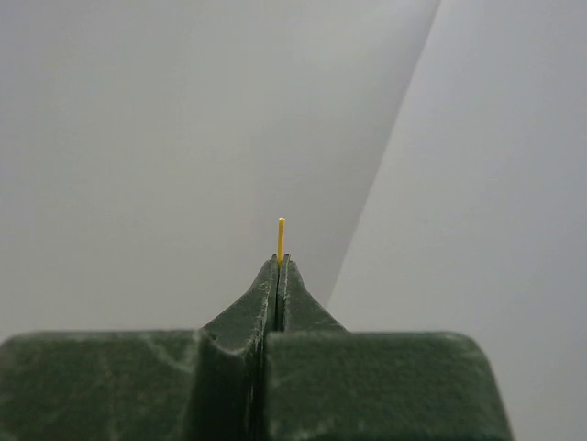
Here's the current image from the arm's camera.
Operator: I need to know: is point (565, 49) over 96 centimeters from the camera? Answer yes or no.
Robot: no
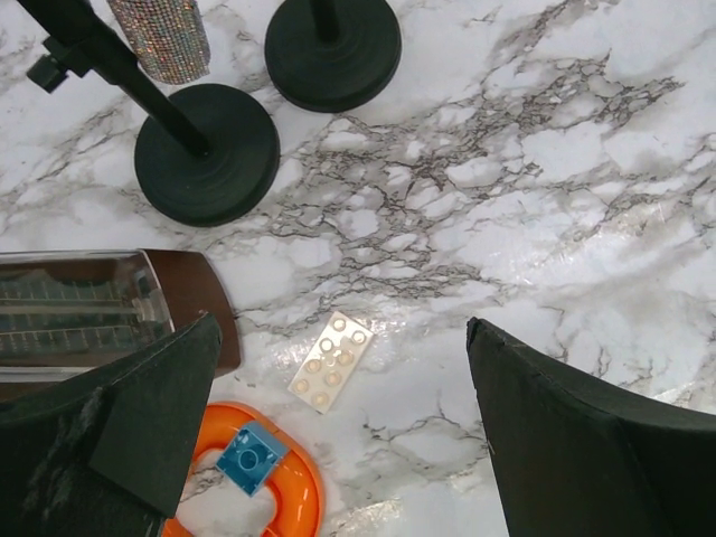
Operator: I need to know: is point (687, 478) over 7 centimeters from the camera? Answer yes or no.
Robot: no
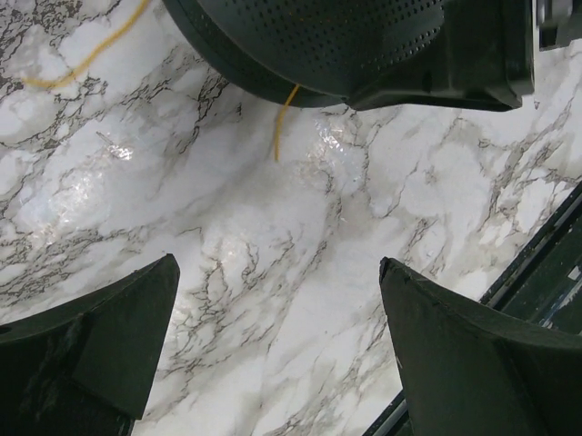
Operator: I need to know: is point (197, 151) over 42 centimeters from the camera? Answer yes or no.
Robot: no
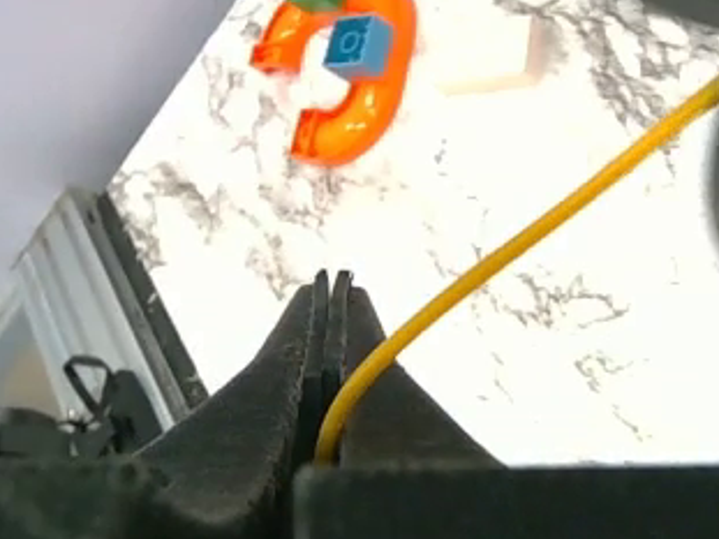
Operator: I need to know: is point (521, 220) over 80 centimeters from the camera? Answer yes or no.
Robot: no
